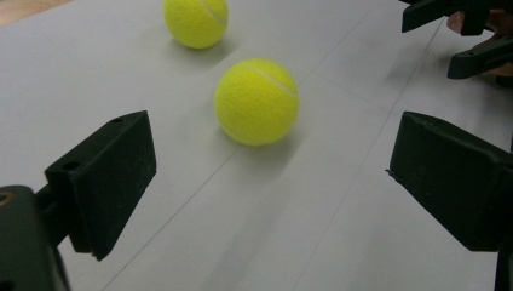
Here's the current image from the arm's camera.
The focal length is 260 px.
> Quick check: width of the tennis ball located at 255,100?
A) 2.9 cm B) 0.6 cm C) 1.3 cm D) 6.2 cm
D)
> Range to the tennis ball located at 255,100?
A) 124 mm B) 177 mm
B)
